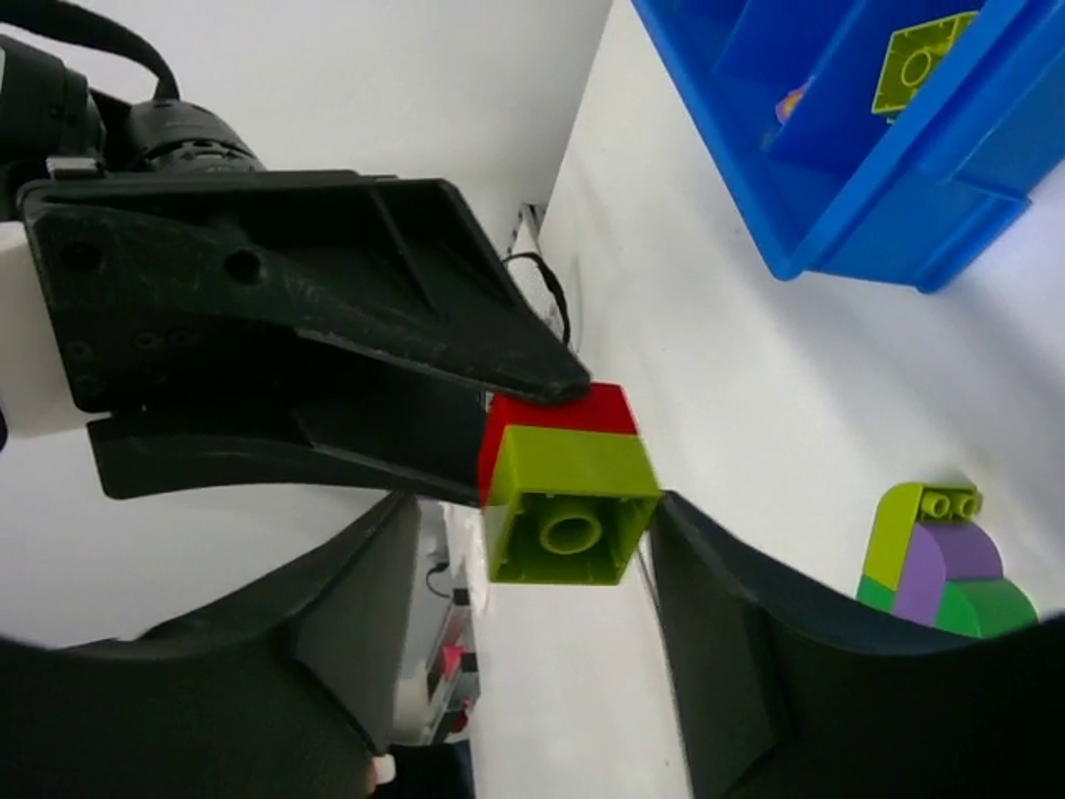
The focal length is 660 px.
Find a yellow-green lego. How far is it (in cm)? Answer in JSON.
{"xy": [574, 495], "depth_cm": 14.3}
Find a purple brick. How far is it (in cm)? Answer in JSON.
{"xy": [944, 553], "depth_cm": 25.3}
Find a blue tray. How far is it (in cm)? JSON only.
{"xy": [844, 192], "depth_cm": 24.1}
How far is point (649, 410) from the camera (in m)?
0.545
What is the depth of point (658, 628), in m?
0.501
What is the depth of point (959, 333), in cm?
28.5
